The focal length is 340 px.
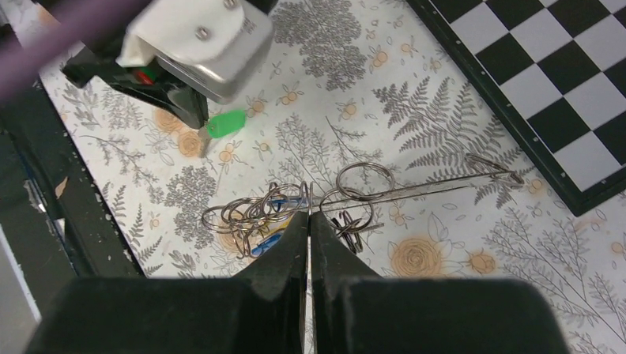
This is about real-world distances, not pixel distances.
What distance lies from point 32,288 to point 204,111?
0.293 m

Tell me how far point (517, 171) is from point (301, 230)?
26.2 cm

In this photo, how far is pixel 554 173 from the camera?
278mm

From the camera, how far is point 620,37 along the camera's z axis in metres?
0.280

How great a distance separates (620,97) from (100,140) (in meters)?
0.498

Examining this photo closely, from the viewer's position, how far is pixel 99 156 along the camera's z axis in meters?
0.376

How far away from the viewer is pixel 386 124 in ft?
1.070

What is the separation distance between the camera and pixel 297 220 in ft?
0.424

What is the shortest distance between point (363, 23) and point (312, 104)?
0.097 metres

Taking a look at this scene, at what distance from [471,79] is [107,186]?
384 millimetres

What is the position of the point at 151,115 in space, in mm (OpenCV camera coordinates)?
(-177, -67, 371)

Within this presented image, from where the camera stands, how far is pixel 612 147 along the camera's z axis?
0.892 feet

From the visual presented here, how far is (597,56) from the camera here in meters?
0.281

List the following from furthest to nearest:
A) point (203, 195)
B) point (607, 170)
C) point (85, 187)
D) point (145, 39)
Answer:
1. point (85, 187)
2. point (203, 195)
3. point (607, 170)
4. point (145, 39)

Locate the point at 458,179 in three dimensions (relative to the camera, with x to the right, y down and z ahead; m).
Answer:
(0.131, 0.003, 0.309)

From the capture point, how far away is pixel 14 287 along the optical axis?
373 mm

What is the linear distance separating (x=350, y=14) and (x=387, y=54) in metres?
0.058

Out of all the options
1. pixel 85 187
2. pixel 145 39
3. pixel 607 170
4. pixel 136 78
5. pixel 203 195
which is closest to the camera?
pixel 145 39

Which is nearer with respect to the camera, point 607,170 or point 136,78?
point 136,78

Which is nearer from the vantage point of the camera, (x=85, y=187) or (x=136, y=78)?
(x=136, y=78)

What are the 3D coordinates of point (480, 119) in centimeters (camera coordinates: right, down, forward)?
(15.3, -5.2, 31.2)

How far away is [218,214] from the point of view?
0.345 m
